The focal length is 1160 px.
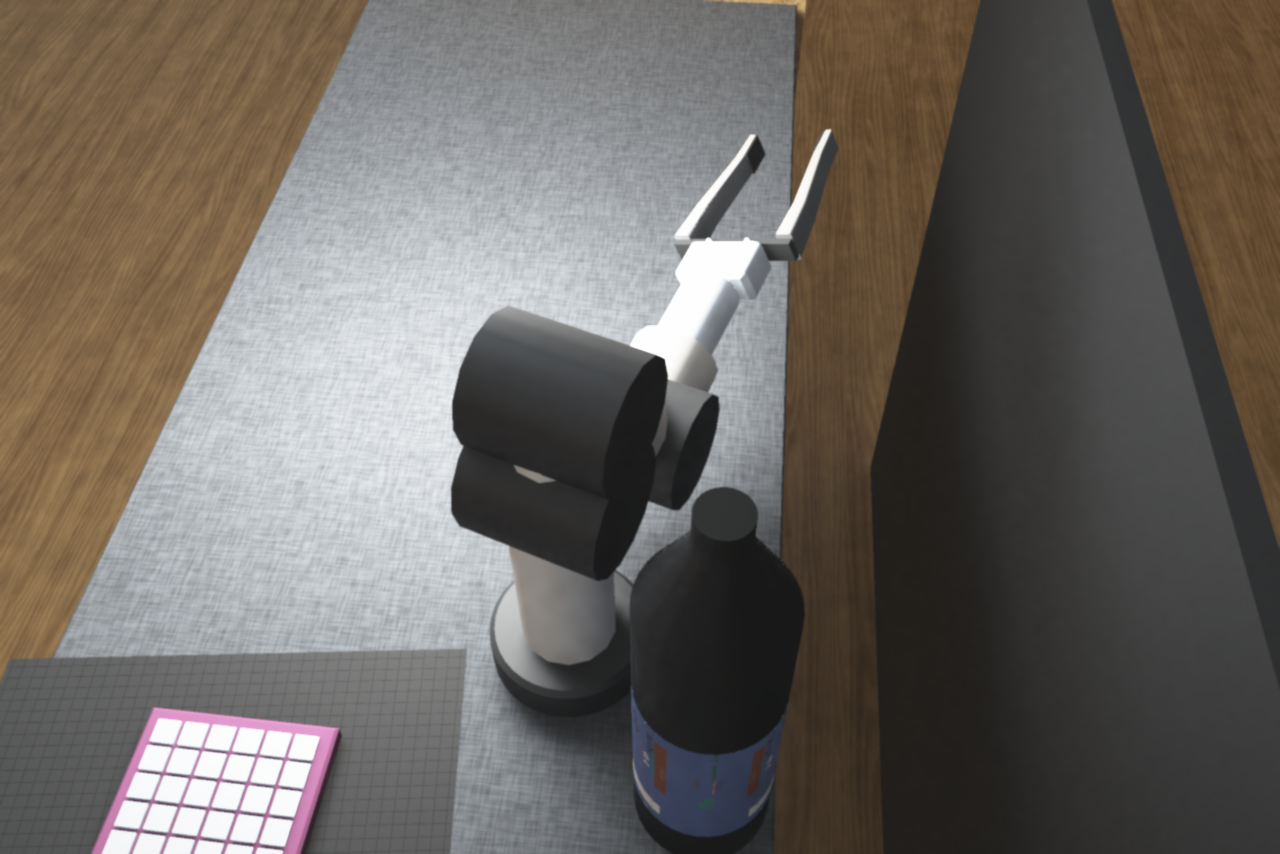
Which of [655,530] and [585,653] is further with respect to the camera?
[655,530]

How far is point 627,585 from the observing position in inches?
32.34

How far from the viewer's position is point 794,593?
0.572 metres

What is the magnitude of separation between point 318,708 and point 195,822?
0.347 ft

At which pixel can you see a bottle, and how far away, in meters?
(711, 678), 0.552 meters

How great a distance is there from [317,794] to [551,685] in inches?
6.47

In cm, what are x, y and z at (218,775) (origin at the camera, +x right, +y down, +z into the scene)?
(-27.3, 22.6, 75.1)

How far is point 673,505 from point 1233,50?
279.3 centimetres

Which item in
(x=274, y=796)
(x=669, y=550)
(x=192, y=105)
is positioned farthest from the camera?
(x=192, y=105)

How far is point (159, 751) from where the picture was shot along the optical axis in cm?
76.2

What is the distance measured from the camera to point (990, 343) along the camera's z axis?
119.6 cm

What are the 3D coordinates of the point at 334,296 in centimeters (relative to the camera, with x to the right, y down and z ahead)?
(-28.1, -12.0, 106.6)

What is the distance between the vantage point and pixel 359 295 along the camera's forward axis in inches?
42.00

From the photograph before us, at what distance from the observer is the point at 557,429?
606mm

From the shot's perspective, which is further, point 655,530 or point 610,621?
point 655,530

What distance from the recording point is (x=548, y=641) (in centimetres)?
76.2

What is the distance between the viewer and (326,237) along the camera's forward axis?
3.674 feet

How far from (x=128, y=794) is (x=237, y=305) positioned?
0.471 metres
